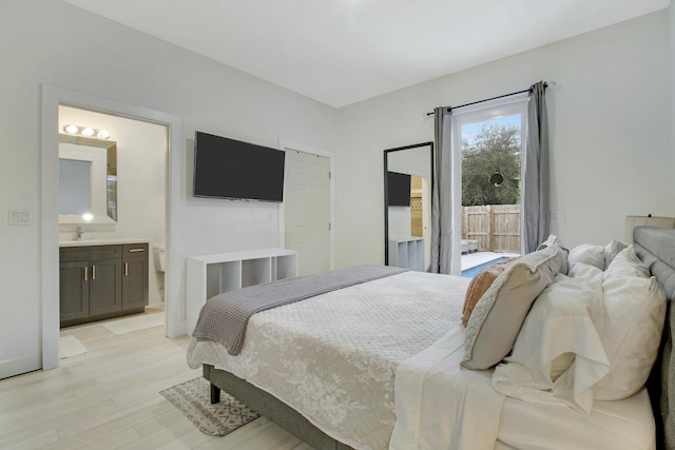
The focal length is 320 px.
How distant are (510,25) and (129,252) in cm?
450

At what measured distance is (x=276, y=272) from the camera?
12.4 feet

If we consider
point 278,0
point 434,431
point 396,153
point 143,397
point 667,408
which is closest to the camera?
point 667,408

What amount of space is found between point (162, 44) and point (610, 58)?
13.0 ft

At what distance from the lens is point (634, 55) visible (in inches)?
105

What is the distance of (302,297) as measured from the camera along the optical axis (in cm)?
192

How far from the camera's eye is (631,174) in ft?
8.73

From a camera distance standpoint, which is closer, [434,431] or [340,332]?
[434,431]

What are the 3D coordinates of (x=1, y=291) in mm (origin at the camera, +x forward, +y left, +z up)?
(2285, 2369, -469)

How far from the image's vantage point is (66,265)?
10.8ft

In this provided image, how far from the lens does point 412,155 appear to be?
4.03m

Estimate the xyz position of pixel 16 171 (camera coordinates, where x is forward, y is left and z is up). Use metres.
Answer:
(2.34, 2.32, 0.39)

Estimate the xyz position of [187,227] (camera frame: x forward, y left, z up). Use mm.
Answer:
(3234, 1500, -21)

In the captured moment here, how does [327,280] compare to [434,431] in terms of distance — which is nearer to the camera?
[434,431]

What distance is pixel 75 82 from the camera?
257cm

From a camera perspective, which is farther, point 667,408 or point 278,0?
point 278,0

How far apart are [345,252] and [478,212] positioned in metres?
1.93

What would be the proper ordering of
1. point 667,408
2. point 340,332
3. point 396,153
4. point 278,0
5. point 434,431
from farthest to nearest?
1. point 396,153
2. point 278,0
3. point 340,332
4. point 434,431
5. point 667,408

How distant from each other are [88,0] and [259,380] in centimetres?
306

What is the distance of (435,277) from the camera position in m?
2.61

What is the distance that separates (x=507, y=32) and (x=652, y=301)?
2.82 metres

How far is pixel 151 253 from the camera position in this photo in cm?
424

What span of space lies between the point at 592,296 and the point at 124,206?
15.8 feet
